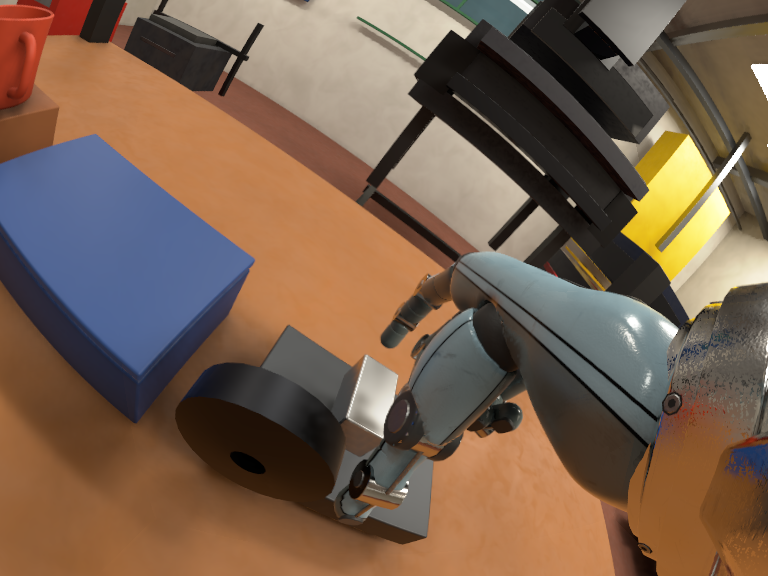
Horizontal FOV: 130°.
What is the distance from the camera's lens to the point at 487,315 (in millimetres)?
105

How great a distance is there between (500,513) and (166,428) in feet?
1.123

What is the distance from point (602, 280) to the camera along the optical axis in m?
4.708

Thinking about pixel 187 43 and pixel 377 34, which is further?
pixel 377 34

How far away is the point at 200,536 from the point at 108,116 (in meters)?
0.561

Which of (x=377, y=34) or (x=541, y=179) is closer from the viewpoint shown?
(x=541, y=179)

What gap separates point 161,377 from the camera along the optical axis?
0.179 m

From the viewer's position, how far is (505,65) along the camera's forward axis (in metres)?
1.388

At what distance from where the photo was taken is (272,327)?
1.035 feet

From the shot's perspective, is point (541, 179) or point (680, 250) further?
point (680, 250)

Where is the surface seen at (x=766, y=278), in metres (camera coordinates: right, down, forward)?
(5.786, -0.144, 2.741)

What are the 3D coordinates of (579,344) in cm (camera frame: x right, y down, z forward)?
(4.1, 1.2, 6.2)

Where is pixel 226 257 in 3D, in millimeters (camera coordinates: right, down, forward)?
(-119, -23, 236)

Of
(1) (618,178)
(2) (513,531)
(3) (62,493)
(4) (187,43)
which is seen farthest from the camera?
(1) (618,178)

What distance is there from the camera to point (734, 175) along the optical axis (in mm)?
3189

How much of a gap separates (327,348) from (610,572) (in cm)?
56.4

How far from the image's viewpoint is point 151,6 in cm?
337.3

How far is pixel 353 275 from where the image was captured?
18.76 inches

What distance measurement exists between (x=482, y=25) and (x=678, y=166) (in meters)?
3.510

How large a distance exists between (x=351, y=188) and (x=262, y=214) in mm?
3078

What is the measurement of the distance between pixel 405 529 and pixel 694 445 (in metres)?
0.217

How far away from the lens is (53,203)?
5.94 inches

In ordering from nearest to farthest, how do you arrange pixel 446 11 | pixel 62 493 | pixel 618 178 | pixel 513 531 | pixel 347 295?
pixel 62 493, pixel 513 531, pixel 347 295, pixel 618 178, pixel 446 11
